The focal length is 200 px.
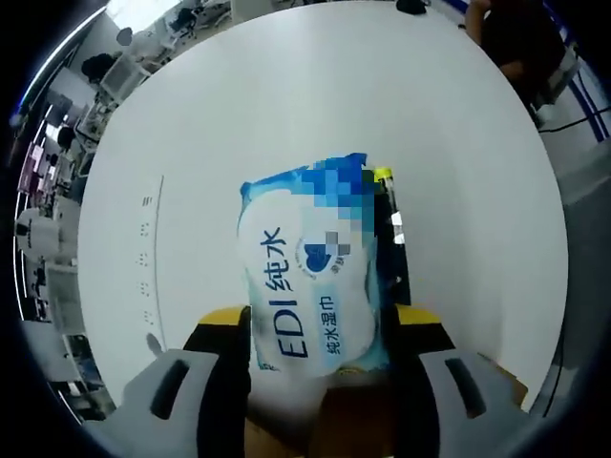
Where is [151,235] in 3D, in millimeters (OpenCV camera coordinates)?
(-222, 18, 209)

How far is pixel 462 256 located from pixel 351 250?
12.5 cm

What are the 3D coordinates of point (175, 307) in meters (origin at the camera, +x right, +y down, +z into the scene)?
(-0.167, 0.102, 0.183)

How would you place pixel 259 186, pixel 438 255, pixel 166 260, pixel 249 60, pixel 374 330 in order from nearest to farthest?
pixel 374 330
pixel 259 186
pixel 438 255
pixel 166 260
pixel 249 60

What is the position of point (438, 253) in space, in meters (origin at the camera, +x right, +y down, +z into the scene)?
(0.105, 0.027, 0.148)

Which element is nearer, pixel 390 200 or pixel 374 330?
pixel 374 330

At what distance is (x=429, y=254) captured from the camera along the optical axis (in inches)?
5.88

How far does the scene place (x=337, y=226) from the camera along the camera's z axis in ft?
0.32

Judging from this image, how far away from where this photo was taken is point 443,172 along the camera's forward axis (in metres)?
0.16

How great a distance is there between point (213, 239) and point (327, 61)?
0.862ft

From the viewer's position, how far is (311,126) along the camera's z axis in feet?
0.62

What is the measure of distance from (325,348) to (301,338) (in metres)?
0.01

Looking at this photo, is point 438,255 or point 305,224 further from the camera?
point 438,255

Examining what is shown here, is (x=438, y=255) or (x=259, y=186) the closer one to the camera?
(x=259, y=186)

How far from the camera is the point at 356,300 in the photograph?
0.09 m

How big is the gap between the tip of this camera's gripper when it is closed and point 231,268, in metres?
0.09

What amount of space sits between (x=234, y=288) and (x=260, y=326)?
0.08 m

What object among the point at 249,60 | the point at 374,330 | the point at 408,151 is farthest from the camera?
the point at 249,60

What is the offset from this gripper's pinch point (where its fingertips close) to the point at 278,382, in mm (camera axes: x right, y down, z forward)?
(-33, 106, 25)

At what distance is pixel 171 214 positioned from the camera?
20.6 cm

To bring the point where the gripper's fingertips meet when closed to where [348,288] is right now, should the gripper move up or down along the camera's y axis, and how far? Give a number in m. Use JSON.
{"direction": "up", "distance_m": 0.019}

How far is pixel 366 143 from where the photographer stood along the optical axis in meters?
0.18

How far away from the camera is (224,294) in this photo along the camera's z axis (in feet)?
0.57

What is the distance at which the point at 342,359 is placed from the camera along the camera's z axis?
0.292ft

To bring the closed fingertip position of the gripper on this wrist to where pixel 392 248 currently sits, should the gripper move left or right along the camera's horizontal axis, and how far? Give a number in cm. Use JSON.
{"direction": "right", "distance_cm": 6.4}

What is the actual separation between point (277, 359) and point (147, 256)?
235mm

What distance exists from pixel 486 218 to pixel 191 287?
0.31 meters
